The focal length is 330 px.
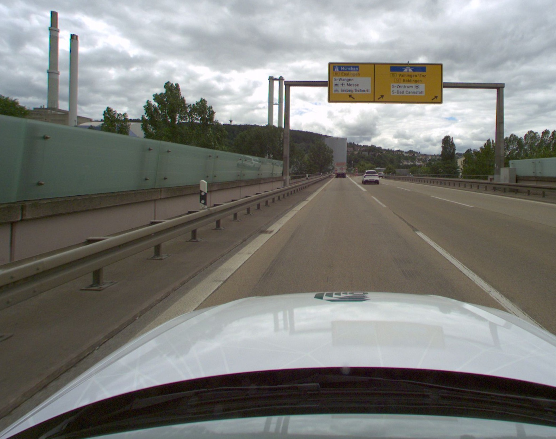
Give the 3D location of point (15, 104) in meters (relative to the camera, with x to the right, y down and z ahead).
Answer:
(-20.96, -9.50, 30.06)

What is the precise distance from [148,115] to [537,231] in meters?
28.2

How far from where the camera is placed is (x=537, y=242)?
19.6ft

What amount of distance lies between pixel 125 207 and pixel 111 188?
0.48m

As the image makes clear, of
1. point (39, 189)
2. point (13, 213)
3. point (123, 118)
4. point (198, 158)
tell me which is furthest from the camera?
point (123, 118)

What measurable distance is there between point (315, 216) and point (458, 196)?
11.2 metres

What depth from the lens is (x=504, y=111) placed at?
774 inches

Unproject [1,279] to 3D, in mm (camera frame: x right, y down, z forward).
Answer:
(-2080, 417, 3089)

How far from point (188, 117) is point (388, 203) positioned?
1989 centimetres

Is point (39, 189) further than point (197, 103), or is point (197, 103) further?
point (197, 103)

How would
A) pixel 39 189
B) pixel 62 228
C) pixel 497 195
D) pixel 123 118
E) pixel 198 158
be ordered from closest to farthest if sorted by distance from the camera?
1. pixel 39 189
2. pixel 62 228
3. pixel 198 158
4. pixel 497 195
5. pixel 123 118

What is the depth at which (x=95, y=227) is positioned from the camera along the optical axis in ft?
19.7

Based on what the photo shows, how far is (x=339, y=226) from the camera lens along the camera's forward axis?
8.85 m

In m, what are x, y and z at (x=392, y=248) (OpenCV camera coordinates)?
(2.23, 0.56, 6.26)

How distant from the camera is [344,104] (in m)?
21.8

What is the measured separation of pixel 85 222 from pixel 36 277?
2496mm

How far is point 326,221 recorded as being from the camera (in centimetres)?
995

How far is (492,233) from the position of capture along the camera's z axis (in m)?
7.07

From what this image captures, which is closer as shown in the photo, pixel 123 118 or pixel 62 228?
pixel 62 228

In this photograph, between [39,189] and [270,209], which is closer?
[39,189]

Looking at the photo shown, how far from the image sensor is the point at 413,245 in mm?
6320

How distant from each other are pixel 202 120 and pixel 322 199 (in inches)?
570

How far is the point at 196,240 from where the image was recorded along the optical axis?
23.7 feet
